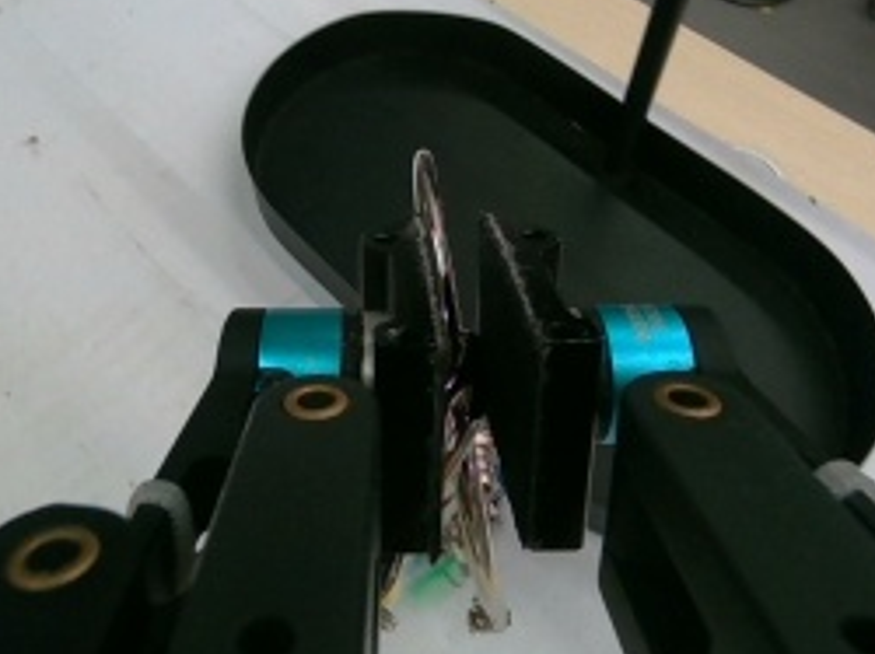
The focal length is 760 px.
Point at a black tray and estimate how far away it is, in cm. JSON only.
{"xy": [397, 85], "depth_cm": 39.9}
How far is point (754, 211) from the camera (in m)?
0.323
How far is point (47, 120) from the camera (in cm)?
39.5
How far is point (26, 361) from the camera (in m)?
0.319
